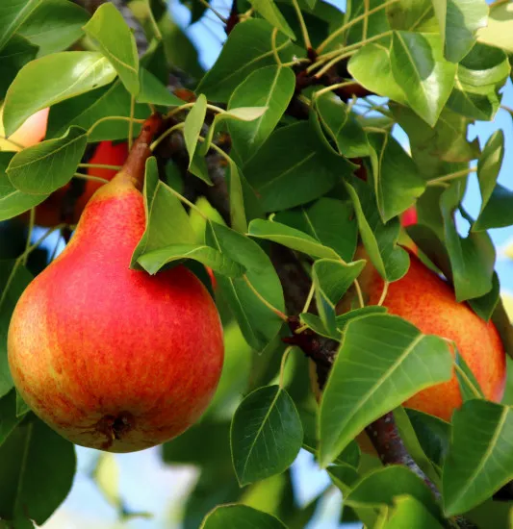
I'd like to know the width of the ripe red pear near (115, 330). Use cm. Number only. 7
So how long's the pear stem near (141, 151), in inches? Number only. 1
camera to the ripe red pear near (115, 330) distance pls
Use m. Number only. 0.49
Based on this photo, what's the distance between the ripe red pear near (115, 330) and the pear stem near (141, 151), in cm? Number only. 9
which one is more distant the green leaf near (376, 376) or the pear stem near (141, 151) pear stem
